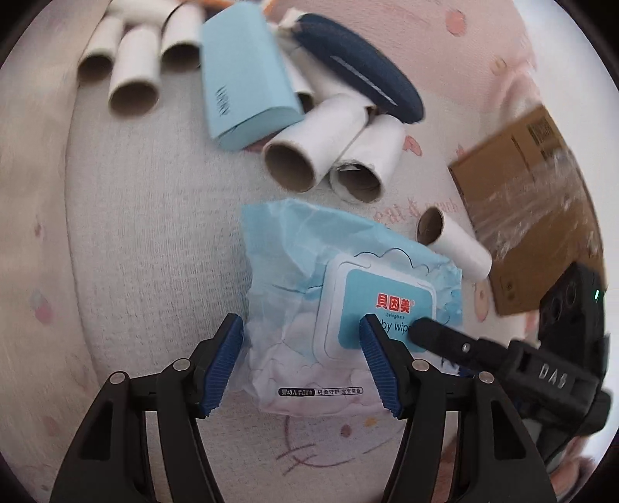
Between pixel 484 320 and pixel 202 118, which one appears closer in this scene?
pixel 202 118

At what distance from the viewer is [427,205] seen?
0.856 feet

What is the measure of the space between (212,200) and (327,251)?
0.304ft

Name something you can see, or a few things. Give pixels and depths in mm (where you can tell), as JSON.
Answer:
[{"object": "brown cardboard box", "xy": [530, 204]}, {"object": "light blue box", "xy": [247, 73], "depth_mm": 141}, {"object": "dark denim pouch", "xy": [359, 77], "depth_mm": 176}]

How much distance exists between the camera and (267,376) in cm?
10.5

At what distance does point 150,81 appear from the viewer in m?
0.121

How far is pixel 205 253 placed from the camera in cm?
14.6

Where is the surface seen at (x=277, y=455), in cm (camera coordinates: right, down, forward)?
(-2.2, 14.5, 12.7)

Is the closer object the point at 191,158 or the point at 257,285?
the point at 257,285

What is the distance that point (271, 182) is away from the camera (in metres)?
0.179

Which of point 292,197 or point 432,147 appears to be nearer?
point 292,197

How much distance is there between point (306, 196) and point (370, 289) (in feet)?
0.319

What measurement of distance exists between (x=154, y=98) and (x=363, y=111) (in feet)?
0.658

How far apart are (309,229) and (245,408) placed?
4.83 inches

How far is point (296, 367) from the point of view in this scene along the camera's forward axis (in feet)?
0.362

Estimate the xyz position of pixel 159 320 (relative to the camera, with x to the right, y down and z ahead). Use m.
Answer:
(-0.092, 0.040, 0.124)

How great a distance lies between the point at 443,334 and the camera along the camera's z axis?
4.98 inches

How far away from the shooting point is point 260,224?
0.386 ft
